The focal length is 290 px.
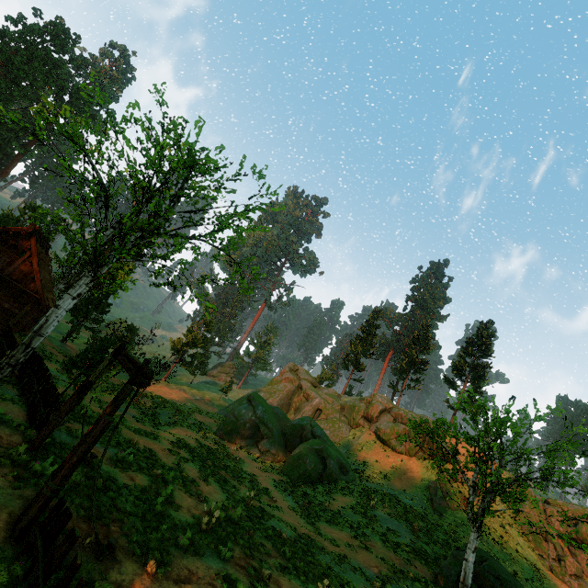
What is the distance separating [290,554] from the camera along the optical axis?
1136 cm

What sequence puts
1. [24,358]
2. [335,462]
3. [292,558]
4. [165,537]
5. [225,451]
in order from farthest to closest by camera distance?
[335,462] > [225,451] > [24,358] > [292,558] > [165,537]

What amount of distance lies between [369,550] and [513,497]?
8122 millimetres

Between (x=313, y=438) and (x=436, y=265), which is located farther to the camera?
(x=436, y=265)

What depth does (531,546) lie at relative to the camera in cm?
2288

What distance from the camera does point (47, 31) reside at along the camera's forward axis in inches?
2124

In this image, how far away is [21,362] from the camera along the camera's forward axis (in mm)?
13172

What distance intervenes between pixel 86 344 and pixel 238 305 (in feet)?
105

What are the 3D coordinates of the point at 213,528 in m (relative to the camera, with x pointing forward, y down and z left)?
(10.28, 8.21, 2.81)

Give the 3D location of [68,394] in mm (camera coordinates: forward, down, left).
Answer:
(18984, 6496, 14565)

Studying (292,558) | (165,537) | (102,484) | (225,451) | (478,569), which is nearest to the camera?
(165,537)

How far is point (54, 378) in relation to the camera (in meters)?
20.2

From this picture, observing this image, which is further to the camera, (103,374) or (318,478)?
(318,478)

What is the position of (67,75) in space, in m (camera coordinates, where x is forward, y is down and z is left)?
(60.25, -44.72, 46.41)

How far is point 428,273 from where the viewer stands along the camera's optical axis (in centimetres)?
7050

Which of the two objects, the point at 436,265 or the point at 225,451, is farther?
the point at 436,265

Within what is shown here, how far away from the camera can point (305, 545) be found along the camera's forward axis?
13.2m

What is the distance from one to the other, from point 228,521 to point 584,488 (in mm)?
92545

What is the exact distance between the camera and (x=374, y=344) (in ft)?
165

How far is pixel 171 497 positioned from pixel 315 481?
16.7 metres

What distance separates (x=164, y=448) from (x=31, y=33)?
76386 millimetres

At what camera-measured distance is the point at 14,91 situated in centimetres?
5294

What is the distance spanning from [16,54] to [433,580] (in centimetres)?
8611
